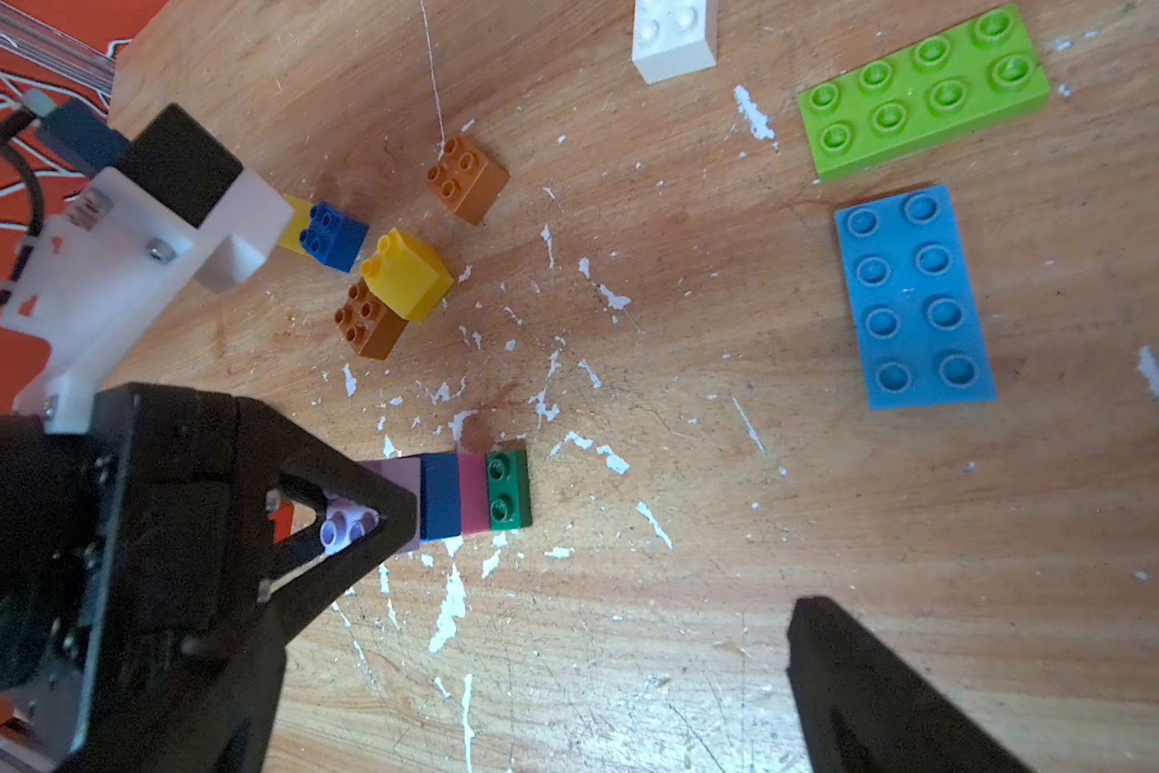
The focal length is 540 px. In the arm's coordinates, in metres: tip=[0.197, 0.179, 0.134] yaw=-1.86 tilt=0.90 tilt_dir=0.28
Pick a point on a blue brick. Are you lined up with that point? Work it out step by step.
Blue brick: at (925, 362)
Going straight down, the gripper lands at: (728, 551)
Offset right in the image ≈ 0.066 m
Offset up in the image ≈ 0.057 m
Image right, in the arm's axes = (cos(yaw), sin(yaw)) = (cos(-1.86), sin(-1.86)) = (-0.285, -0.958)
Image up, in the arm's axes = (-sin(yaw), cos(yaw)) = (0.958, -0.285)
Move = offset right * image right + offset up * image up = 0.066 * (-0.285, -0.958) + 0.057 * (0.958, -0.285) = (0.036, -0.079) m
Target = tip + move = (0.197, 0.179) + (0.036, -0.079) = (0.233, 0.100) m
Length of the move = sqrt(0.036^2 + (-0.079)^2) = 0.087 m
Lined up (within 0.02 m)? 0.087 >= 0.02, so no
